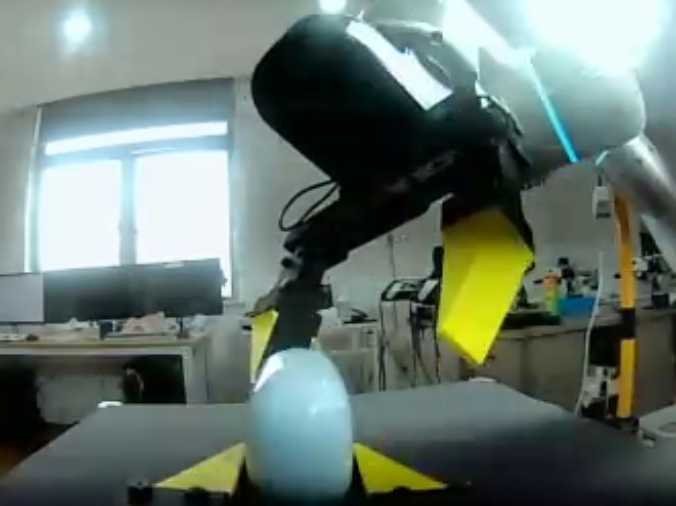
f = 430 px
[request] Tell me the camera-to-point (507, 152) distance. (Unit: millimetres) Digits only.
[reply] 156
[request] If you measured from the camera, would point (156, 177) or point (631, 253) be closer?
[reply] point (631, 253)
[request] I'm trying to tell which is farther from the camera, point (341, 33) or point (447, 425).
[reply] point (447, 425)
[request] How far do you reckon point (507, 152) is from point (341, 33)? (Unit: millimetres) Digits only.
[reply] 84
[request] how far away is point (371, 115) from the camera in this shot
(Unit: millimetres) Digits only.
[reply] 188
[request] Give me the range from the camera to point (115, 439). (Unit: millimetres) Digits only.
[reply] 462
